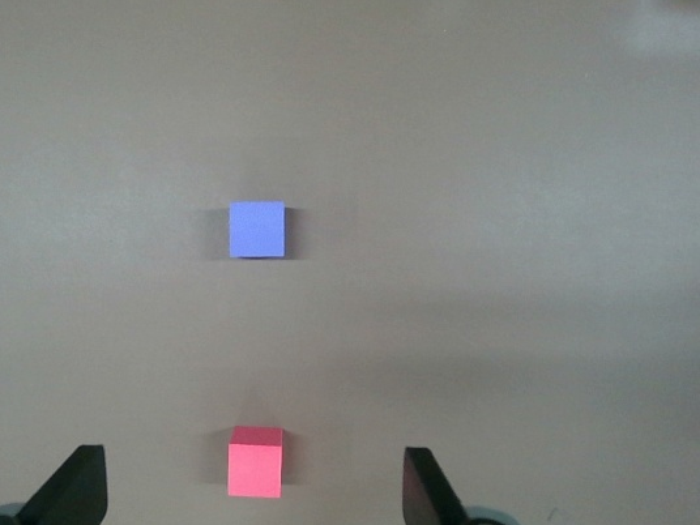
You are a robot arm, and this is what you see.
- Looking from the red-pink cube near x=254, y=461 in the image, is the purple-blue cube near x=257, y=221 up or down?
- up
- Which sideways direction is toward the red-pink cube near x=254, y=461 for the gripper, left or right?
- left
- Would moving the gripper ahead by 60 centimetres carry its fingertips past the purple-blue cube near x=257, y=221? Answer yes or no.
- yes
